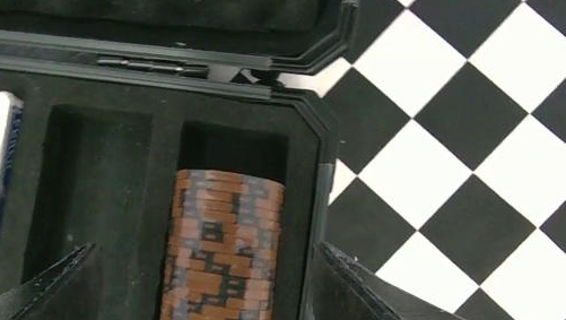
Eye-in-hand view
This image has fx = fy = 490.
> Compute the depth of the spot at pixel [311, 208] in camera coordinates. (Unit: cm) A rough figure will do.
18
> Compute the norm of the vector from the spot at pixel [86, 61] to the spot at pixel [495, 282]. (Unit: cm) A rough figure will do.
20
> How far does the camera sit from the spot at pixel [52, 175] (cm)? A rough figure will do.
18
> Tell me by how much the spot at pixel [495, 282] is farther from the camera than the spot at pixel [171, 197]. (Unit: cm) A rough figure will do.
6
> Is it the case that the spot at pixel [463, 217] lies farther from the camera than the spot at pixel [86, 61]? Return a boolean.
True
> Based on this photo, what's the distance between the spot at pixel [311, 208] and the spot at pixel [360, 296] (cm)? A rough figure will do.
8
